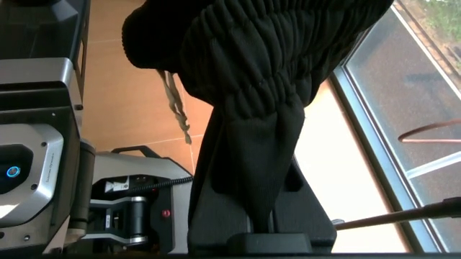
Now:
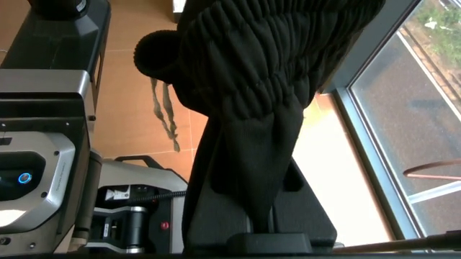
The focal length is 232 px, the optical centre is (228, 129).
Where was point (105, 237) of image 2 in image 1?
[107, 228]
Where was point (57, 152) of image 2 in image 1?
[44, 144]
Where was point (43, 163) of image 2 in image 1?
[31, 155]
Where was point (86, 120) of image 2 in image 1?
[73, 109]
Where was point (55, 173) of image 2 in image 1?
[44, 164]
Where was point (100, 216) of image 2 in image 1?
[100, 208]
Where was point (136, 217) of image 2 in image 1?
[137, 207]
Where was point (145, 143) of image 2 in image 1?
[141, 133]
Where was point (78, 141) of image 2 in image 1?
[65, 131]
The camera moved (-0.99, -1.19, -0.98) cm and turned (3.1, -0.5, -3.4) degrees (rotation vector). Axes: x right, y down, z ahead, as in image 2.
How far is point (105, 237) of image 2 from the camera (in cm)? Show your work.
In image 1: (107, 228)
Lens distortion: small
Corrected for the turn = (107, 228) rotated by (-3.1, 0.5, 3.4) degrees = (101, 235)
Parallax in x = 101 - 105 = -4 px, too small to triangulate
Depth by eye ≈ 80.8 cm
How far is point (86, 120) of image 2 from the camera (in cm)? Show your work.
In image 1: (73, 109)
Lens distortion: small
Corrected for the turn = (73, 109) rotated by (-3.1, 0.5, 3.4) degrees = (78, 113)
Parallax in x = 78 - 86 = -8 px, too small to triangulate
Depth by eye ≈ 40.0 cm
